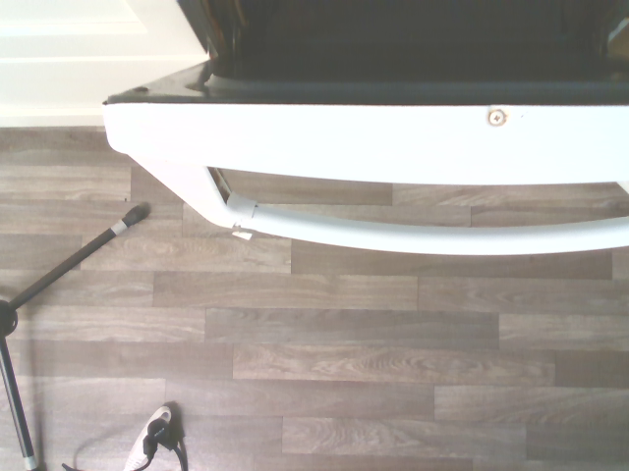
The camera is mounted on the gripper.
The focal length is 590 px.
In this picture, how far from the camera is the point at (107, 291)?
roughly 107.3 centimeters
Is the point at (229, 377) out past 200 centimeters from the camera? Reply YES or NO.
NO
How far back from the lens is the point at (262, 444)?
roughly 106.0 centimeters
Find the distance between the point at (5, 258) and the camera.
roughly 107.1 centimeters
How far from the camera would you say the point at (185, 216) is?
roughly 107.9 centimeters
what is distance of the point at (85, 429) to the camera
roughly 106.1 centimeters
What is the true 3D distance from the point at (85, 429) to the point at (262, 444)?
roughly 31.3 centimeters
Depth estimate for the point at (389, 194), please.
roughly 113.4 centimeters
